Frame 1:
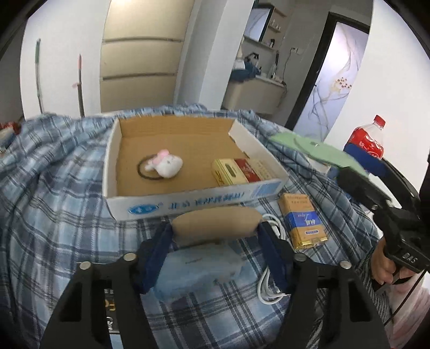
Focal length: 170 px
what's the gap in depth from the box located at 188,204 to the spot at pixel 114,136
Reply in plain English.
The gap is 2.9 cm.
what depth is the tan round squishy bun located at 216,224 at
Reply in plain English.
Around 11.2 cm.
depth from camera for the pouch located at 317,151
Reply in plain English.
11.7 cm from the camera.
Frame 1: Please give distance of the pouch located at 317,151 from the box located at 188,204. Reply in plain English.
13.8 cm or so.
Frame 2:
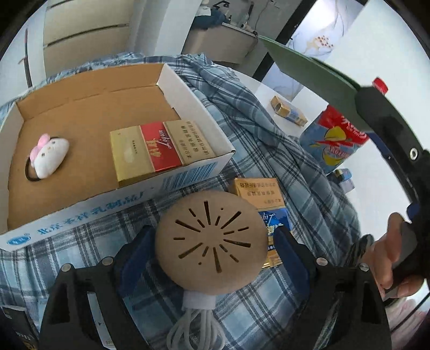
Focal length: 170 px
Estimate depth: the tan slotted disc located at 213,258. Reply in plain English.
Close to 9.9 cm.
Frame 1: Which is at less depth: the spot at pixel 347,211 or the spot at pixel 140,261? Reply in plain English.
The spot at pixel 140,261 is nearer.
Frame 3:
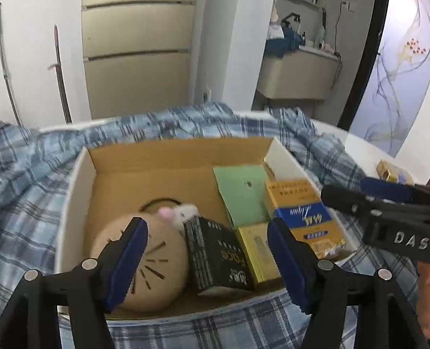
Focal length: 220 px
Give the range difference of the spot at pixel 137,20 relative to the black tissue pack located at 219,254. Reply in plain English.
Something like 58.6 cm.
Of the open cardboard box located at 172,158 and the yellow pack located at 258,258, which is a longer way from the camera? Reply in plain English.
That's the open cardboard box.
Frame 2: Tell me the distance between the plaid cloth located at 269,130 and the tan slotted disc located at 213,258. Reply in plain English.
That's roughly 16.7 cm.
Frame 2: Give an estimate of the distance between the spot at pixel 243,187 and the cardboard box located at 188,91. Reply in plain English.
Looks like 12.2 cm.
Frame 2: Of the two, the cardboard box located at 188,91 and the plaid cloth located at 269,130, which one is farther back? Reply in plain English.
I think the plaid cloth.
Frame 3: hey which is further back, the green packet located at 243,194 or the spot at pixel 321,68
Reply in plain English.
The spot at pixel 321,68, I'd say.
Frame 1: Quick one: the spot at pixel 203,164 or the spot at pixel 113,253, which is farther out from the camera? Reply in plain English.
I'd go with the spot at pixel 203,164.
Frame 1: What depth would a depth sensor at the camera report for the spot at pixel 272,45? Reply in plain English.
Close to 148.2 cm.
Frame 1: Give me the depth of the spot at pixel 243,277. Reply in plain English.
The camera is 14.9 cm from the spot at pixel 243,277.
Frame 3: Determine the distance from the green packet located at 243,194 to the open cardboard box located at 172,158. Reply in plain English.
Around 9.4 cm, point to point.
